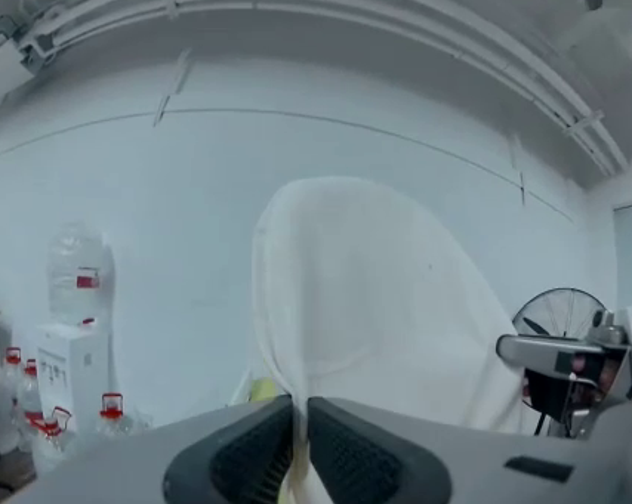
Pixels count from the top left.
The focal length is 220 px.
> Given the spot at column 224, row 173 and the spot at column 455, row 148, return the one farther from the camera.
The spot at column 455, row 148
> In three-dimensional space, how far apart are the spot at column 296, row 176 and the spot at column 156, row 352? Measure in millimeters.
1243 mm
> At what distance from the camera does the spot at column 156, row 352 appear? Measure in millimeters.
977 mm
